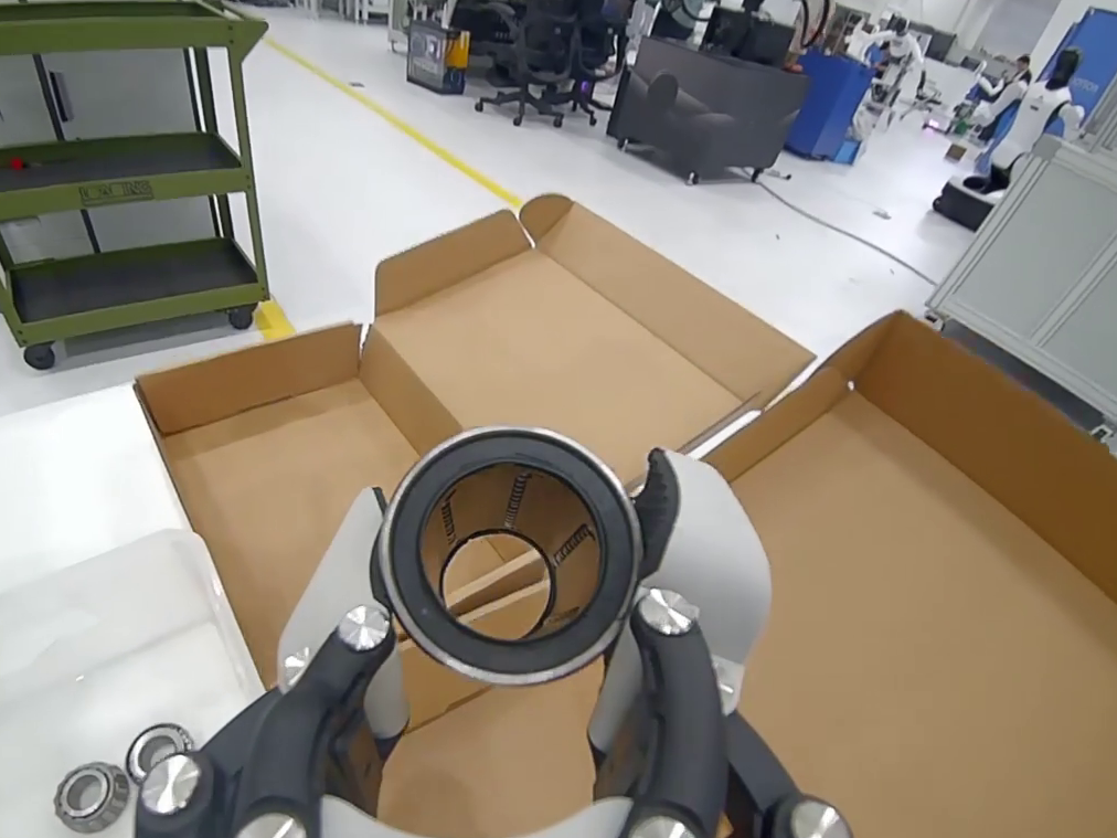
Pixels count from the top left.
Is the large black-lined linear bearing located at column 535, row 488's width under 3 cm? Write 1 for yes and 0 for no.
0
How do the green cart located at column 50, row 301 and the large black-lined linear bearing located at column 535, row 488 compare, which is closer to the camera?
the large black-lined linear bearing
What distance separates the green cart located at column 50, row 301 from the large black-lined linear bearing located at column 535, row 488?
around 169.4 cm
